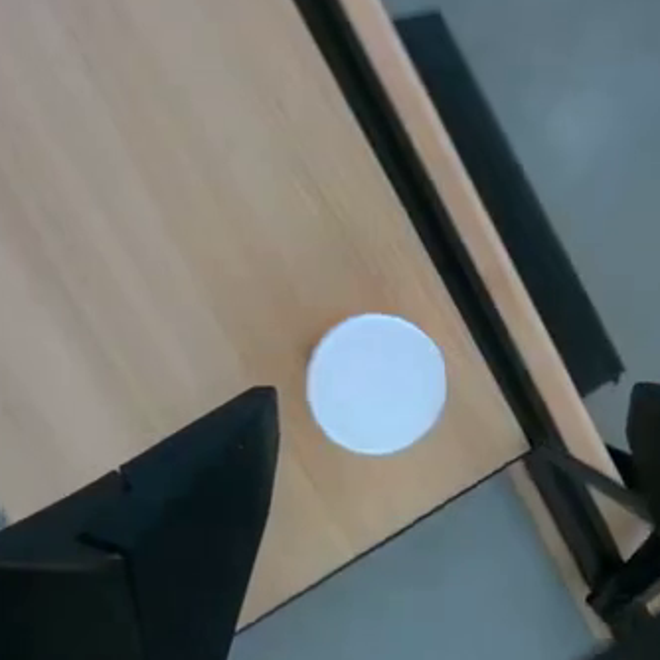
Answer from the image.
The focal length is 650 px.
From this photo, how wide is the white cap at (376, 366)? 1.8 inches
